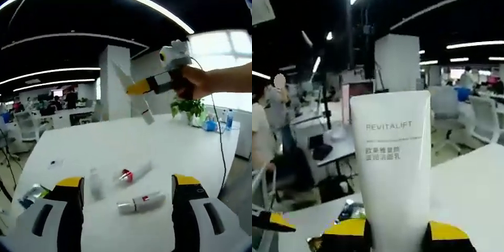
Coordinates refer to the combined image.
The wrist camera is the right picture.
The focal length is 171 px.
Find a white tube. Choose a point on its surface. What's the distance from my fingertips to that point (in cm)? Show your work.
Where the fingertips would meet: pixel (410, 212), depth ≈ 12.8 cm
White tube: pixel (392, 207), depth ≈ 8.4 cm
Forward = object depth - fingertip depth = 8.4 - 12.8 = -4.4 cm
Right of the fingertips ≈ -1.4 cm
Down from the fingertips ≈ -2.2 cm
Distance = √(forward² + right² + down²) = √((-4.4)² + (-1.4)² + (-2.2)²) = 5.1 cm
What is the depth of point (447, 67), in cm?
483.4
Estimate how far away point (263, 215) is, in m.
0.202
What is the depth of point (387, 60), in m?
4.233
